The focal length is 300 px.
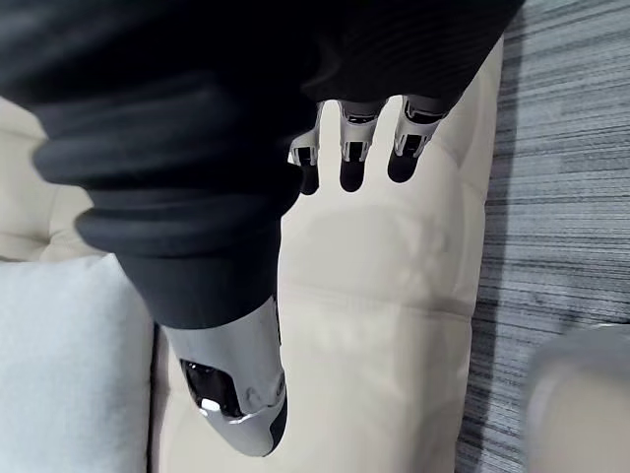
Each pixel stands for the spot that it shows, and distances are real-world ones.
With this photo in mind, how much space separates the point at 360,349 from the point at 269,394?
0.773 feet

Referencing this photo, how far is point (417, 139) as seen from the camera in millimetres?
146

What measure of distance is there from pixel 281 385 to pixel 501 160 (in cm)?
66.0

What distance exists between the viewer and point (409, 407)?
0.967 feet

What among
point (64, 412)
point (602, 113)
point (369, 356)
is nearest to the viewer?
point (369, 356)

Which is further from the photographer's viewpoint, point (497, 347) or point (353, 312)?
point (497, 347)

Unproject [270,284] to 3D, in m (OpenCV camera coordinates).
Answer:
(-0.008, 0.008, 0.064)

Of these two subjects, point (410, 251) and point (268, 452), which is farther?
point (410, 251)

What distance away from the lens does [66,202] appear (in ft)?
1.97

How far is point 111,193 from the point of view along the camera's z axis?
50 millimetres

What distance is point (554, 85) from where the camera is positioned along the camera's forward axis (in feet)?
1.79

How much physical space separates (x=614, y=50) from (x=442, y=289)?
0.57 meters

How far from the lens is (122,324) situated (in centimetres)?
43.5

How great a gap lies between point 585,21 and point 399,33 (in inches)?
31.10

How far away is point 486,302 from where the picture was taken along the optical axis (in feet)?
1.78

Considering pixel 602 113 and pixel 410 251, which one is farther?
pixel 602 113

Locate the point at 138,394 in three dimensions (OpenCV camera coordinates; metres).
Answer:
(-0.244, 0.212, 0.429)

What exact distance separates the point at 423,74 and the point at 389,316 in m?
0.25

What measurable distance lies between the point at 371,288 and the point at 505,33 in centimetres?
67.8

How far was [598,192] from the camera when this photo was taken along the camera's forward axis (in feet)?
1.58

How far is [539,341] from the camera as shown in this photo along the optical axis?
19.00 inches

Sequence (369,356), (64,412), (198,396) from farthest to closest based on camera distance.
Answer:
1. (64,412)
2. (369,356)
3. (198,396)

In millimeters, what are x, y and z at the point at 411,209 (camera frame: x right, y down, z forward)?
(114, -42, 325)
